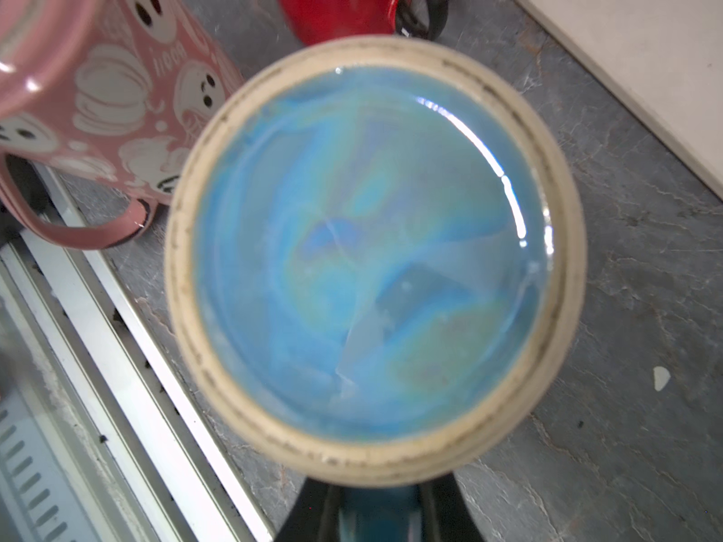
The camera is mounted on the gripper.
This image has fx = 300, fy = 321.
**Question:** I need to know: is the surface at (293, 145) nearer the camera than the surface at (561, 507) is? Reply YES or NO.
**Answer:** YES

**Question:** Depth-wise, how much farther is the surface at (624, 173) than the surface at (154, 59)?
**Answer:** 6.0 centimetres

**Question:** In this picture, how far from the camera is the surface at (71, 275)?
**Answer:** 21.3 centimetres

